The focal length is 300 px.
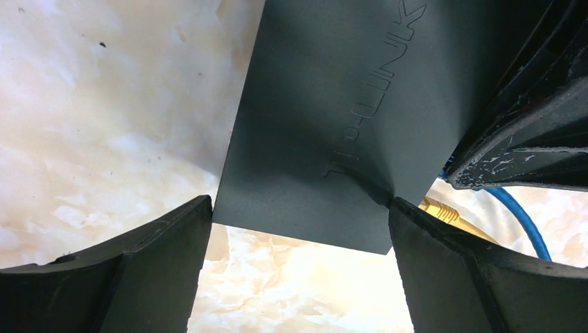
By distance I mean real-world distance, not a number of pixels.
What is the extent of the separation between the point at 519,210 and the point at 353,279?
113mm

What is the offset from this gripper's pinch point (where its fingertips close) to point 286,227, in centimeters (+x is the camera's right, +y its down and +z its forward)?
(-0.6, 1.2, 0.4)

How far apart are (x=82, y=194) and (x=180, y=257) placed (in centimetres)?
9.9

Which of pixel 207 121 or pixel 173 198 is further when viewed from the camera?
pixel 173 198

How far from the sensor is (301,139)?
0.428ft

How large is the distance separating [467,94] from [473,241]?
0.215 ft

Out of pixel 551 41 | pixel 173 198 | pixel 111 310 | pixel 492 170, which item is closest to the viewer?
pixel 111 310

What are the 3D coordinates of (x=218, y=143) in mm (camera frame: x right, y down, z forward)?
(-42, -12, 156)

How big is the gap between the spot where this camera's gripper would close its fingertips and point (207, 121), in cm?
6.2

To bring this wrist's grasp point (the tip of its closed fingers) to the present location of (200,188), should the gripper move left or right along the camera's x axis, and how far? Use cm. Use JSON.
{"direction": "left", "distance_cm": 5.6}

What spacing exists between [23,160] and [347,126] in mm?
167

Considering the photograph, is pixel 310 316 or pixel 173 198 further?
pixel 310 316

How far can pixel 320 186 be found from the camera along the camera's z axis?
142 millimetres

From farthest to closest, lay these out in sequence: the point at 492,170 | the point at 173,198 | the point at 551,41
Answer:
the point at 173,198 > the point at 492,170 > the point at 551,41

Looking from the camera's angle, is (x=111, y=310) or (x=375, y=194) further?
(x=375, y=194)

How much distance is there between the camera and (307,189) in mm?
142

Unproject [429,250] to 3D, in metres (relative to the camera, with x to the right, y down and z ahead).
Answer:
(0.045, 0.029, 0.103)

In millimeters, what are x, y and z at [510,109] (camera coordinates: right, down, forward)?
(81, -22, 114)

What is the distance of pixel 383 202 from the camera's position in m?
0.149

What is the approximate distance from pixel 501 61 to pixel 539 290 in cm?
9.7

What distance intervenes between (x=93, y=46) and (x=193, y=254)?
10.0 cm

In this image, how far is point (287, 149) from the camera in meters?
0.133

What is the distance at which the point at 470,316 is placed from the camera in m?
0.078

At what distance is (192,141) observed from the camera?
154 mm

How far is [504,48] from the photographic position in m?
0.116

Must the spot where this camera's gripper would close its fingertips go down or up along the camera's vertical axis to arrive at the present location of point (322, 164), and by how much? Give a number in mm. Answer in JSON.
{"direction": "up", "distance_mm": 20}

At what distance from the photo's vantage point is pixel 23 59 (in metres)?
0.130
